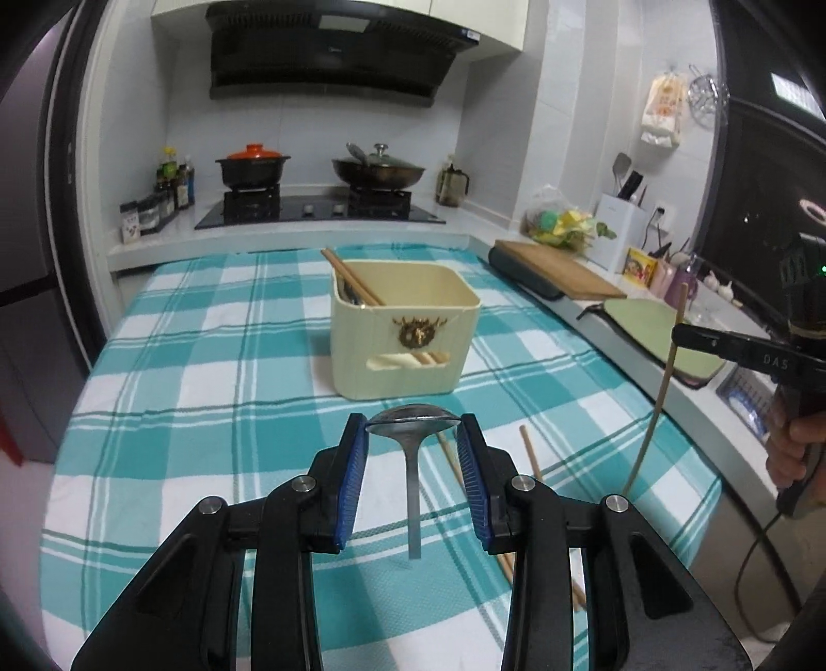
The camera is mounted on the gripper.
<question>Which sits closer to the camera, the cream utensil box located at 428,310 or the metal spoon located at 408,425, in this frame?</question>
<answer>The metal spoon</answer>
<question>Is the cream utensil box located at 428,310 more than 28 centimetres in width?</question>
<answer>No</answer>
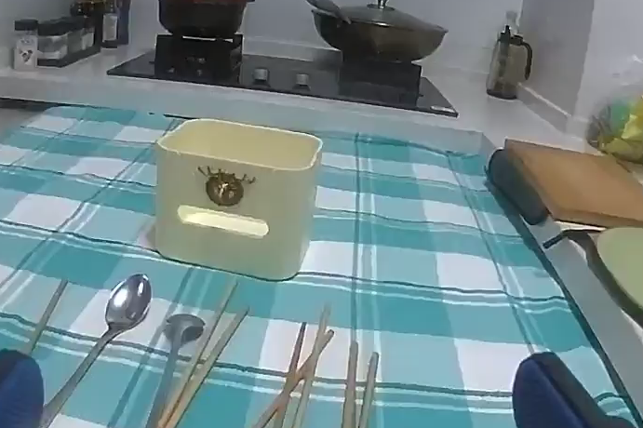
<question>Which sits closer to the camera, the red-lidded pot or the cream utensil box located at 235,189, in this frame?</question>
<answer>The cream utensil box</answer>
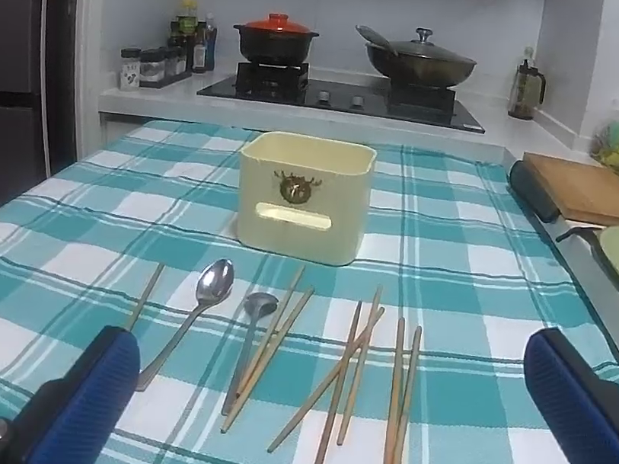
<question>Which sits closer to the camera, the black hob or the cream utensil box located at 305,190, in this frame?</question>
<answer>The cream utensil box</answer>
